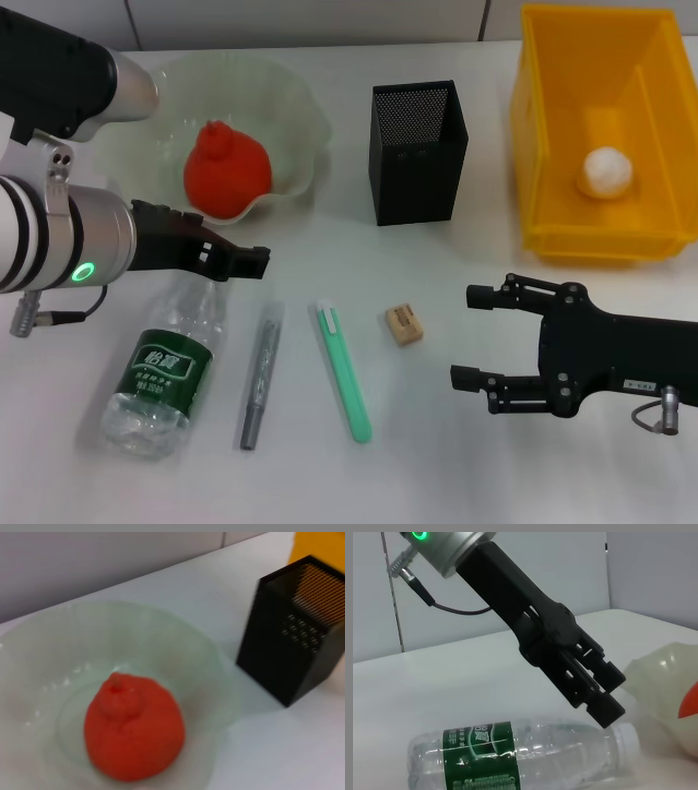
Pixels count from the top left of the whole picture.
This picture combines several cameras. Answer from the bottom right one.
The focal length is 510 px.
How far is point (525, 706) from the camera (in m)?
0.580
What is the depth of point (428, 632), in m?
0.884
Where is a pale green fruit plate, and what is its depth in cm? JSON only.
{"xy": [656, 674], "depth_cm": 51.5}
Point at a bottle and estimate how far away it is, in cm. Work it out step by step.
Pixel: (514, 761)
Edge pixels: (409, 776), (639, 747)
Apparent size = √((639 − 409)² + (776 − 747)²) = 232 px
True size ≈ 18.7 cm
Depth = focal length × true size ÷ apparent size = 510 × 18.7 ÷ 232 = 41.1 cm
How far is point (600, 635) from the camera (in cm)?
81.9
